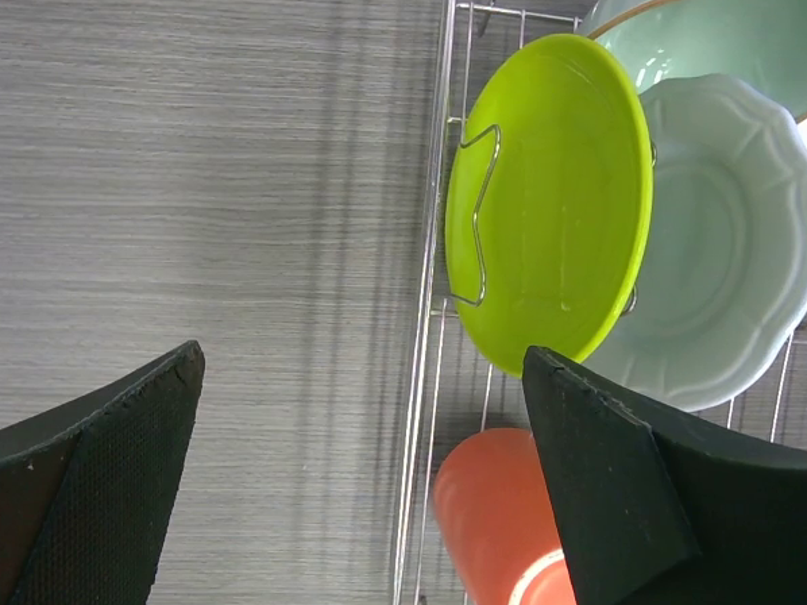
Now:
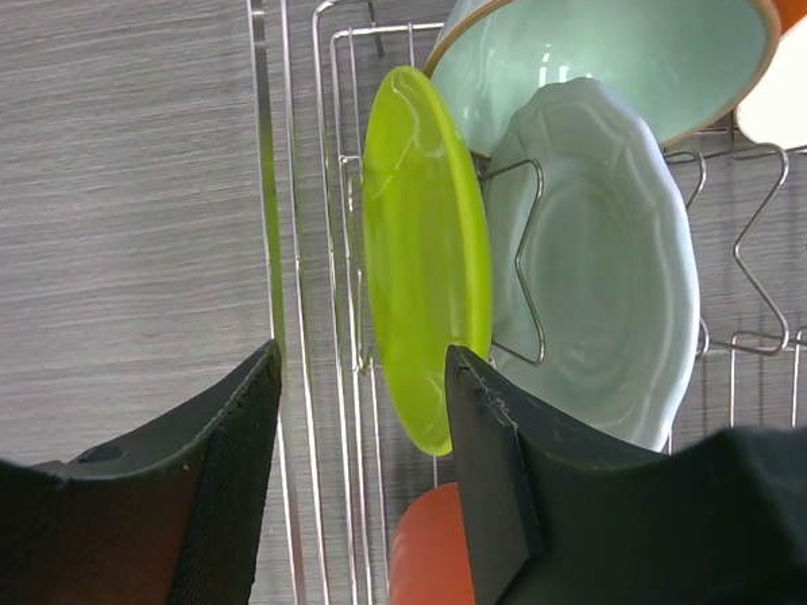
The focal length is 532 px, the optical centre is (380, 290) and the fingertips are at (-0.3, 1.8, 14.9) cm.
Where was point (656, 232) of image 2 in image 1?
[789, 199]
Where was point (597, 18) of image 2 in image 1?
[706, 30]
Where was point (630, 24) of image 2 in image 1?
[736, 39]
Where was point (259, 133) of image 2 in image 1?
[357, 82]
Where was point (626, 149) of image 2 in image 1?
[765, 132]
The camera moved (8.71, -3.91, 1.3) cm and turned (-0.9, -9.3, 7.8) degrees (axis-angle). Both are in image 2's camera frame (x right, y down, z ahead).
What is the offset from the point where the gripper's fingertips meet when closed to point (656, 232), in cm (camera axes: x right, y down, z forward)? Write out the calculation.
Same point in image 1: (789, 199)
Lens distortion: small
With the camera's turn undone = (789, 199) rotated by (0.9, 9.3, -7.8) degrees = (929, 105)
Parallax in x = 929 - 656 = 273 px
Pixels from centre = 929 - 380 = 549 px
Depth = (focal length * move right - pixels from centre * move ahead) / parallax = (532 * 8.71 - 549 * 1.3) / 273 = (4633.72 - 713.7) / 273 = 3920.02 / 273 = 14.4 cm
Right of the camera = (x - centre x) * depth / focal length = (656 - 380) * 14.4 / 532 = 7.5 cm
Down from the camera = (y - centre y) * depth / focal length = (232 - 290) * 14.4 / 532 = -1.6 cm
From the fingertips = (right, down, depth) - fingertips = (7.5, -1.6, 14.4) - (-0.3, 1.8, 14.9) = (7.8, -3.4, -0.5) cm
Between the fingers? no
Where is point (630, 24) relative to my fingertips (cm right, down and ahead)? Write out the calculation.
Same point in image 1: (736, 39)
Lens distortion: small
With the camera's turn undone = (736, 39) rotated by (0.9, 9.3, -7.8) degrees = (835, -64)
Parallax in x = 835 - 630 = 205 px
Pixels from centre = 835 - 380 = 455 px
Depth = (focal length * move right - pixels from centre * move ahead) / parallax = (532 * 8.71 - 455 * 1.3) / 205 = (4633.72 - 591.5) / 205 = 4042.22 / 205 = 19.7 cm
Right of the camera ≈ 9.4 cm
Down from the camera ≈ -10.0 cm
From the fingertips = (right, down, depth) - fingertips = (9.4, -10.0, 19.7) - (-0.3, 1.8, 14.9) = (9.7, -11.8, 4.8) cm
Between the fingers? no
